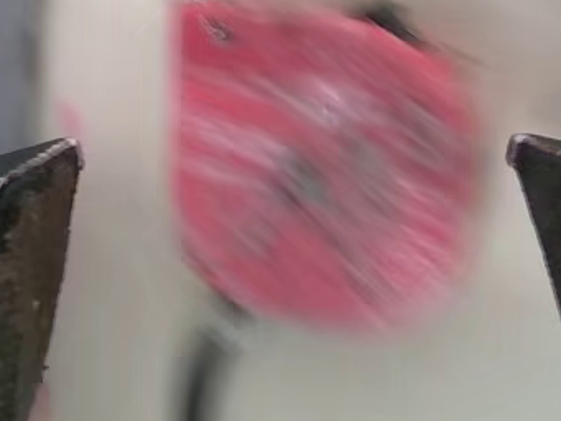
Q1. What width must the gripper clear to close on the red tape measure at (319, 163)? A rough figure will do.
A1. About 2 inches.

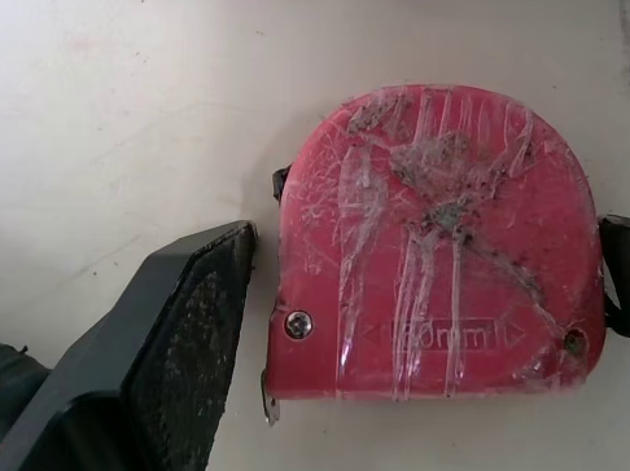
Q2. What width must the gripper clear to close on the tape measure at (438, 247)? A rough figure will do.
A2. About 2 inches.

